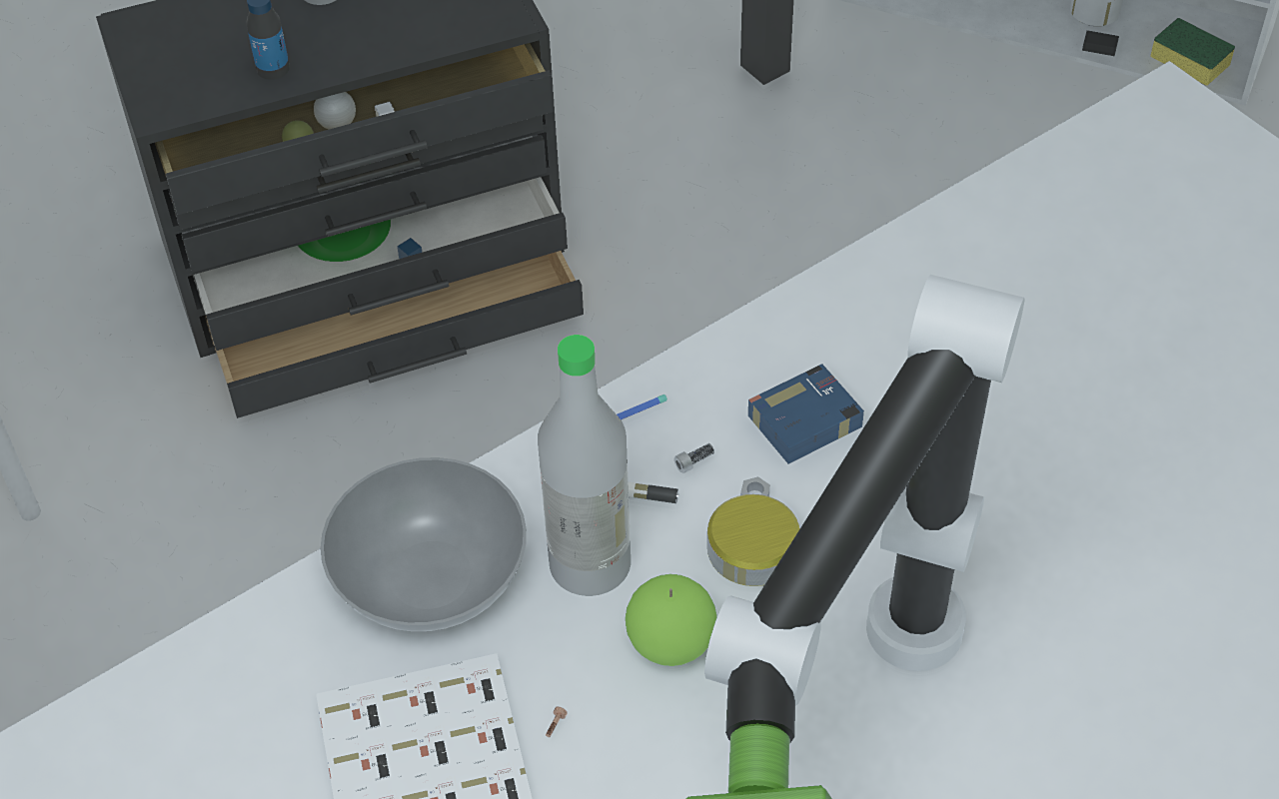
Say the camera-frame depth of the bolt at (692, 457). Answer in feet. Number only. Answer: 6.1
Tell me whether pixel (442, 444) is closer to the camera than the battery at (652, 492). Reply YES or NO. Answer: NO
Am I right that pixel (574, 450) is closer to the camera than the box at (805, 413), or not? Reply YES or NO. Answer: YES
